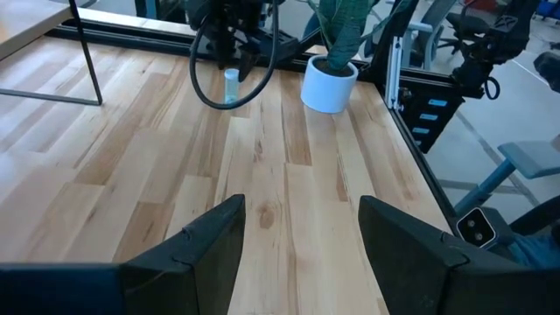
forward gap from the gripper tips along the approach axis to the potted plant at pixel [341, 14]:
39.7 centimeters
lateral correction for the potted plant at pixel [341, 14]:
Right
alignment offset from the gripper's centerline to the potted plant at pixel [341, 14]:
Right: 8.2 centimeters, up: 11.9 centimeters
